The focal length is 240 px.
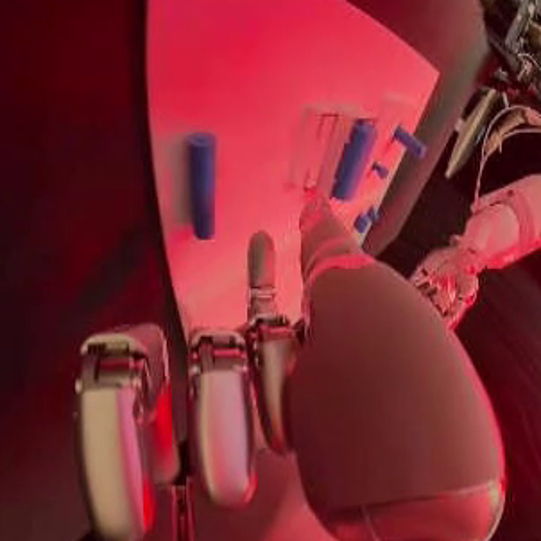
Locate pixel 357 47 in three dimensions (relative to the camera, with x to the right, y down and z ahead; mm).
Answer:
(61, -143, 153)

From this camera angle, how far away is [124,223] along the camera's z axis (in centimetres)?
12.0

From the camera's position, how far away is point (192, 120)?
11.5cm

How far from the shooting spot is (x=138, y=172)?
11.3 cm

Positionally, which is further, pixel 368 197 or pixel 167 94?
pixel 368 197

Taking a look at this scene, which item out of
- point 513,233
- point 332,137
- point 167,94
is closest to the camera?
point 167,94

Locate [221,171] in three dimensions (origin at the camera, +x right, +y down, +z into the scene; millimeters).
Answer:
(-31, -49, 146)

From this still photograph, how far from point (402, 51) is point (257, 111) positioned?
0.580ft

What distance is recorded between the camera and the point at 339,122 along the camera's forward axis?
171mm

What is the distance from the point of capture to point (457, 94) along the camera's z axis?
0.38 meters

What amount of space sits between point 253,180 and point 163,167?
0.220 feet

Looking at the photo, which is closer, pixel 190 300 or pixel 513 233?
pixel 190 300

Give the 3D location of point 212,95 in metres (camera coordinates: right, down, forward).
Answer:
(-0.032, -0.072, 0.114)

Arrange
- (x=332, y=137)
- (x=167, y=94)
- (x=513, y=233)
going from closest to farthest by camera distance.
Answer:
(x=167, y=94), (x=332, y=137), (x=513, y=233)

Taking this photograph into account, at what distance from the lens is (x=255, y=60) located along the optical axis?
117 millimetres

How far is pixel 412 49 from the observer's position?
0.20m

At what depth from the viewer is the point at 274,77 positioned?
0.13 meters

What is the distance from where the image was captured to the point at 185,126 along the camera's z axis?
114 mm

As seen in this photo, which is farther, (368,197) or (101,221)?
(368,197)

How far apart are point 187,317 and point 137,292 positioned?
0.185 feet

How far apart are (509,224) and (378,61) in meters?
0.31

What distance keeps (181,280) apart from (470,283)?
0.37m
